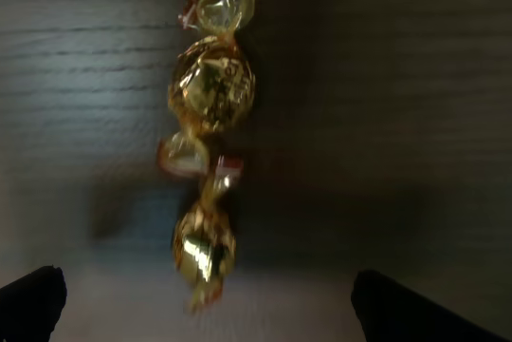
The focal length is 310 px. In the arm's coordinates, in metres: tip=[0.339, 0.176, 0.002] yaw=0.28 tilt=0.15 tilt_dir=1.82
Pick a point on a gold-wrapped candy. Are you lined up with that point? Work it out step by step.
Gold-wrapped candy: at (204, 237)
Spot straight below the gripper: (212, 269)
Gap right in the image ≈ -0.003 m
Gap up in the image ≈ 0.012 m
Image right, in the arm's axes = (cos(yaw), sin(yaw)) = (cos(0.28), sin(0.28)) = (0.961, 0.276)
Image up, in the arm's axes = (-sin(yaw), cos(yaw)) = (-0.276, 0.961)
Move = gap right × image right + gap up × image up = -0.003 × (0.961, 0.276) + 0.012 × (-0.276, 0.961) = (-0.006, 0.011) m
New position = tip + move = (0.339, 0.176) + (-0.006, 0.011) = (0.333, 0.187) m
Length of the move = √((-0.006)² + 0.011²) = 0.013 m
Lined up (within 0.02 m)? 0.013 < 0.02, so yes
